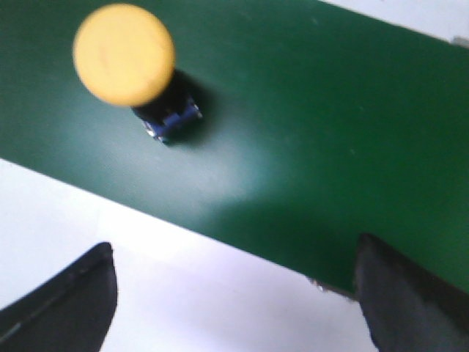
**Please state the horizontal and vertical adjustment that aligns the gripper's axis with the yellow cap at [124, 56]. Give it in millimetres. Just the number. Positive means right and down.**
(-36, -64)

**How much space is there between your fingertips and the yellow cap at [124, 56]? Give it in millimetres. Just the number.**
77

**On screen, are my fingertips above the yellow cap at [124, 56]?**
no

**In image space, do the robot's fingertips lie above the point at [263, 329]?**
yes

